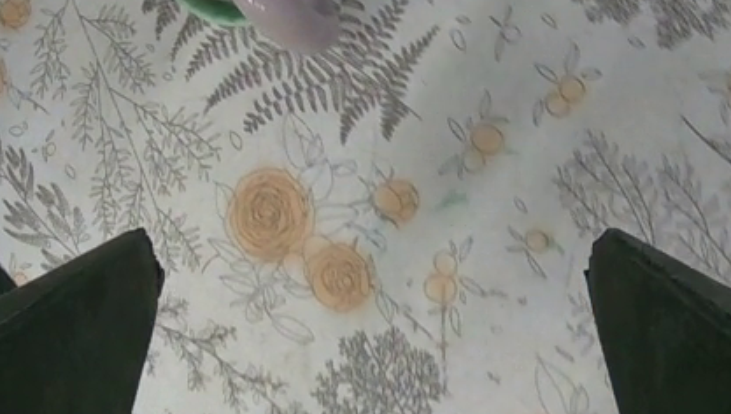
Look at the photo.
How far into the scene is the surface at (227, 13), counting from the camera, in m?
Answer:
0.311 m
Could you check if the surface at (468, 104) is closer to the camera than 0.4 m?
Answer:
yes
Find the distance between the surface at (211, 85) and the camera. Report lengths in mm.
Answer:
334 mm
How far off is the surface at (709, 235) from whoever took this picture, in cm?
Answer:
26.7 cm
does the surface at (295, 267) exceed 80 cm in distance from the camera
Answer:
no
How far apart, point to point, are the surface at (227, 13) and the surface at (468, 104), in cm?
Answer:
10.7 cm
